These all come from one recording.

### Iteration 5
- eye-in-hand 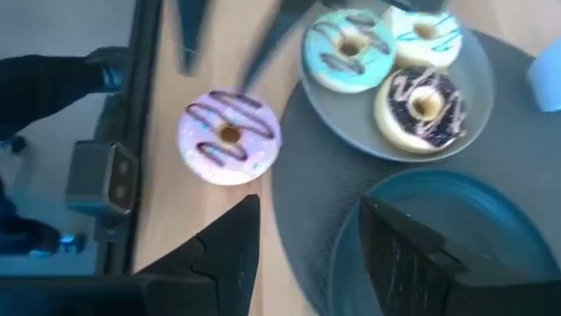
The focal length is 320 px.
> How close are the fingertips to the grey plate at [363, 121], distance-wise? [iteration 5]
0.20 m

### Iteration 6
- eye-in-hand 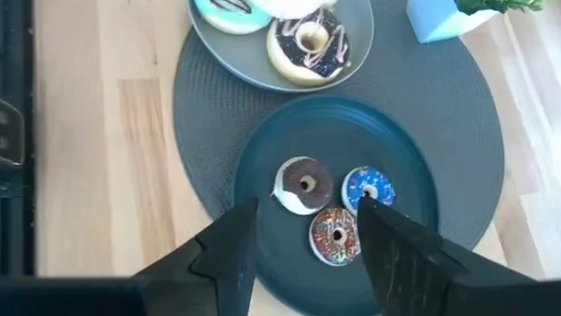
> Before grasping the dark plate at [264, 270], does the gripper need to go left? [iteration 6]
yes
